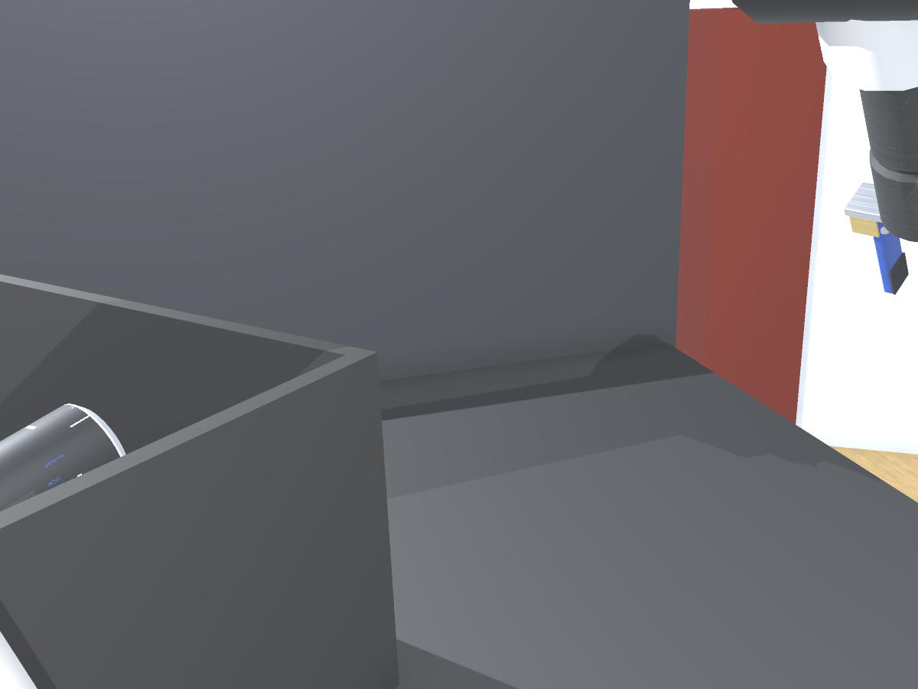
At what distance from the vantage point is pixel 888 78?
0.424m

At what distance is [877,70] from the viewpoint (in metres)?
0.423

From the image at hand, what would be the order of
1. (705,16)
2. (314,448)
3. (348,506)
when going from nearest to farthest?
(314,448) < (348,506) < (705,16)

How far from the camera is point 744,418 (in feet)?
3.163

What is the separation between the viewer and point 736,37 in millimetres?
2377

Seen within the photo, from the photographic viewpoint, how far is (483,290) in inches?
43.30

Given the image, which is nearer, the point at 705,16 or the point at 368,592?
the point at 368,592

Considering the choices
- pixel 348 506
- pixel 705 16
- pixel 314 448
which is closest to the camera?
pixel 314 448

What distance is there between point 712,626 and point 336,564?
0.896ft

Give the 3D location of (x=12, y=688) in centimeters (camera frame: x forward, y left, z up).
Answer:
(23.1, 10.7, -8.3)

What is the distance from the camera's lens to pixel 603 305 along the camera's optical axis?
1.149 m

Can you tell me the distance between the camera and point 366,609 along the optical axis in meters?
0.558

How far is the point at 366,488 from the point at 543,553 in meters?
0.244

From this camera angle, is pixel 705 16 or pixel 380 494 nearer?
pixel 380 494

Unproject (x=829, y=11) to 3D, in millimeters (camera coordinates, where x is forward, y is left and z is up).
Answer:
(409, -158, 141)

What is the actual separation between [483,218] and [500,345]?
6.04 inches

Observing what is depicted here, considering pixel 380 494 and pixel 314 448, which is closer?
pixel 314 448

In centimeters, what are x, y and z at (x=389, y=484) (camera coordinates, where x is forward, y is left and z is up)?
(85.6, 6.2, -12.4)

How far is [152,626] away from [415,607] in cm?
27.9

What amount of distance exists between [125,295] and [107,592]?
25.21 inches

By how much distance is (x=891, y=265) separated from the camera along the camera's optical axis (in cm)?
57.2

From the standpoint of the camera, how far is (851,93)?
2.506 m

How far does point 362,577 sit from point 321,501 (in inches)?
2.65
